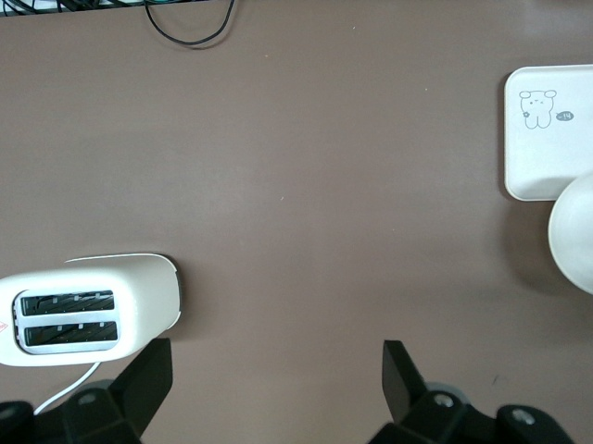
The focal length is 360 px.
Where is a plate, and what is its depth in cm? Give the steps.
Location: (574, 236)
Edges: (570, 183), (570, 280)
Apparent size = 280 − 183 = 97 px
True size ≈ 16.1 cm
Depth = focal length × true size ÷ apparent size = 360 × 16.1 ÷ 97 = 59.8 cm
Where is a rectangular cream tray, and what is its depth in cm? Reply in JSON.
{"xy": [547, 139], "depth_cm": 59.5}
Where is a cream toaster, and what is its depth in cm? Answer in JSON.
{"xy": [88, 310], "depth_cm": 50.9}
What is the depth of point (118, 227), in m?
0.628
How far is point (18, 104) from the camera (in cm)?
62.7
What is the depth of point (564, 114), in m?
0.593
